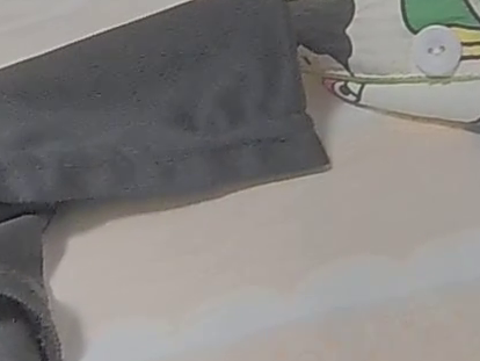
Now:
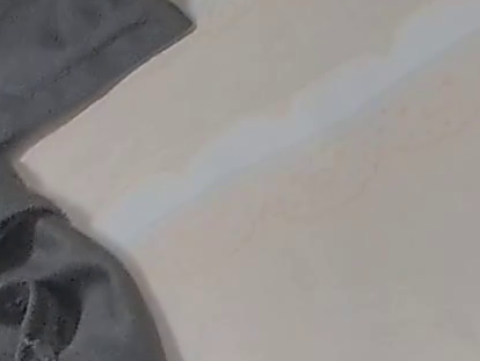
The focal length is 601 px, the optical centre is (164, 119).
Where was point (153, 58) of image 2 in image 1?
[279, 180]
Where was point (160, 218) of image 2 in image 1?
[258, 331]
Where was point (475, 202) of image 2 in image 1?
out of view
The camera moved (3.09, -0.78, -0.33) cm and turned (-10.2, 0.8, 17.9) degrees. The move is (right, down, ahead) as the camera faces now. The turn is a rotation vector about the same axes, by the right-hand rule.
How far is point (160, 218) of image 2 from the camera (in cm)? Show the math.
In image 1: (258, 331)
Lens distortion: too large to triangulate
Depth ≈ 14.3 cm
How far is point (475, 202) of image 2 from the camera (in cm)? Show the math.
In image 1: out of view, so can't triangulate
Depth ≈ 10.2 cm
